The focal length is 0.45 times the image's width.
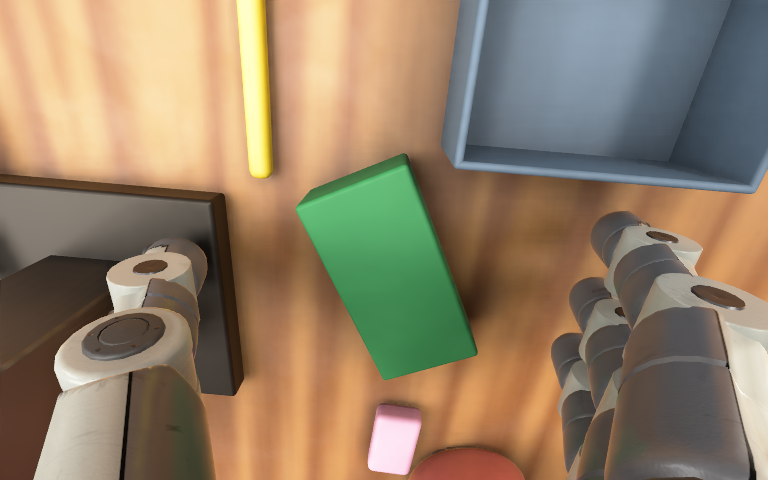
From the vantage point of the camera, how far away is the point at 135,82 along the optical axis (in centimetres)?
15.6

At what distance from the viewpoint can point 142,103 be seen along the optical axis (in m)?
0.160

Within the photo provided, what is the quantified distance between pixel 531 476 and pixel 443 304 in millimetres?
176

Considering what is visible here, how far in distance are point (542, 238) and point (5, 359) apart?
21.2 cm

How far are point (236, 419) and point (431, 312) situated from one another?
16.5cm

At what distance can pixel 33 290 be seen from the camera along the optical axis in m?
0.148

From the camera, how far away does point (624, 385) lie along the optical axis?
2.60 inches

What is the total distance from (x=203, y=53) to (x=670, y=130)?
0.647 feet

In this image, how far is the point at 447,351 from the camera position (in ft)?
0.566

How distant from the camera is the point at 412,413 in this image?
21.9 centimetres

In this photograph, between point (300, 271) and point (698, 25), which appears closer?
point (698, 25)

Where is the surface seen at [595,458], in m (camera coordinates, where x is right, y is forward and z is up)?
(0.048, 0.080, -0.049)

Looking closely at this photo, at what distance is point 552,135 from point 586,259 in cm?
6.9

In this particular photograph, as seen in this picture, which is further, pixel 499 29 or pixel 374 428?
pixel 374 428

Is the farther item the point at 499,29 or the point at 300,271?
the point at 300,271

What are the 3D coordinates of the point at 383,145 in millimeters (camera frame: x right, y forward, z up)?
(0, 163, 43)

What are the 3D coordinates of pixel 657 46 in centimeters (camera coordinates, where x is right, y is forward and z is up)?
(10.4, 13.7, 7.4)

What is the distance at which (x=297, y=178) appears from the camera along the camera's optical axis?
0.559 feet

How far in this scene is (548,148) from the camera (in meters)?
0.153

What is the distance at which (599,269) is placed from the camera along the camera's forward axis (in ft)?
0.599

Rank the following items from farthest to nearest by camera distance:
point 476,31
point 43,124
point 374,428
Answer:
point 374,428
point 43,124
point 476,31

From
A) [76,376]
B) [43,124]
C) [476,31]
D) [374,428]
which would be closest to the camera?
[76,376]

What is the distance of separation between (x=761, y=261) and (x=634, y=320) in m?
0.146
